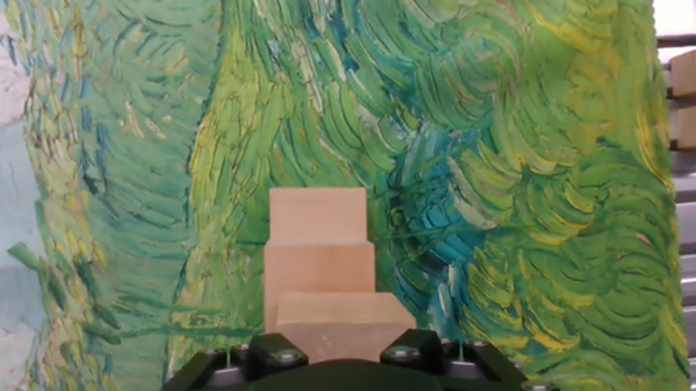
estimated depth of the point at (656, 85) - 17.6 inches
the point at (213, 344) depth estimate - 16.4 inches
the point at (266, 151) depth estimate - 16.6 inches
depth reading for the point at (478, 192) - 17.1 inches
